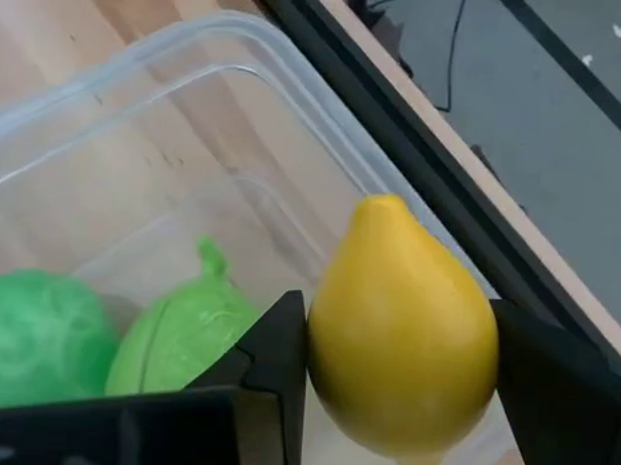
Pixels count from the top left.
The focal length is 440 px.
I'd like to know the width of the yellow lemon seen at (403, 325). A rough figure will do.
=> 0.05 meters
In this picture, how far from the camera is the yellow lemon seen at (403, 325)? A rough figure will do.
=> 0.09 meters
